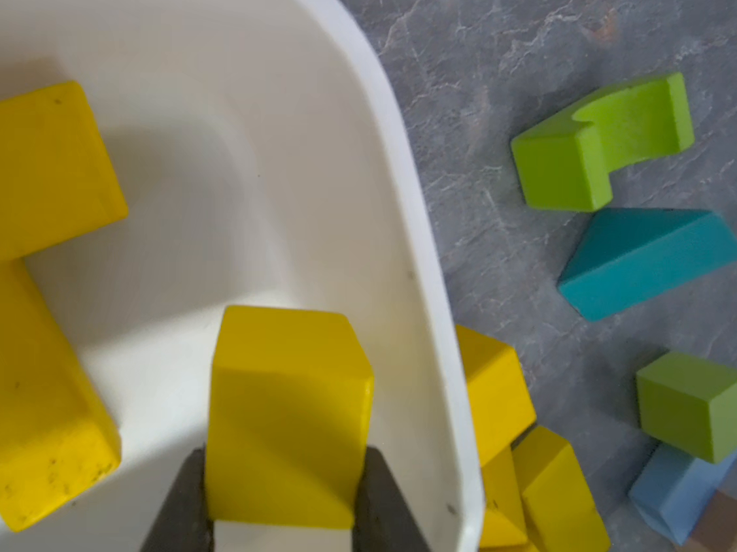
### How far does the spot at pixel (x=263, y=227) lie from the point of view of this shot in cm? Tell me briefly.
13.9 cm, roughly.

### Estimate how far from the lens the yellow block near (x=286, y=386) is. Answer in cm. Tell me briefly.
The yellow block near (x=286, y=386) sits about 7.8 cm away.

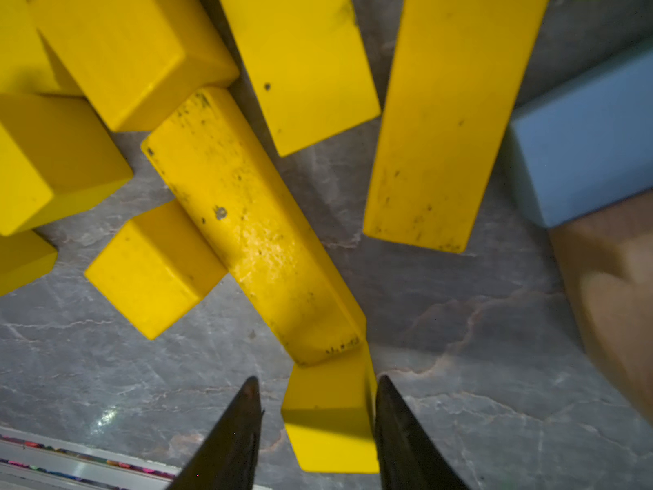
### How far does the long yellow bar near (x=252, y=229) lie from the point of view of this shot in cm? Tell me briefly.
8.7 cm, roughly.

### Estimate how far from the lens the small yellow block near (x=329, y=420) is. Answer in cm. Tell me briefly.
The small yellow block near (x=329, y=420) sits about 8.8 cm away.

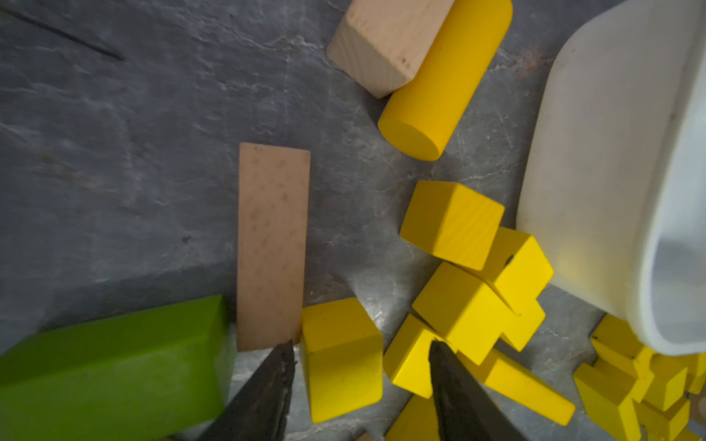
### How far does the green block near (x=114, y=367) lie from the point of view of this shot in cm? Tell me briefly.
7.0 cm, roughly.

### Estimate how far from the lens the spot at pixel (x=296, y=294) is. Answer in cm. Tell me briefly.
The spot at pixel (x=296, y=294) sits about 10.0 cm away.

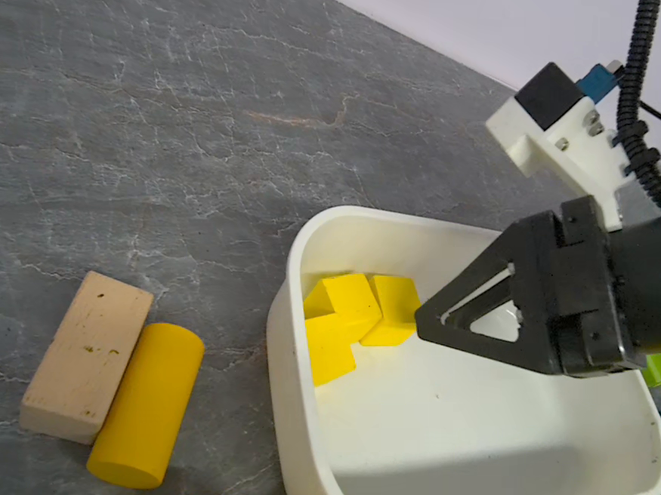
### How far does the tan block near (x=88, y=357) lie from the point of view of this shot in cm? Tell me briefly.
21.2 cm, roughly.

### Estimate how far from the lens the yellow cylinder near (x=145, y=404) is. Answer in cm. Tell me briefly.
The yellow cylinder near (x=145, y=404) sits about 21.3 cm away.

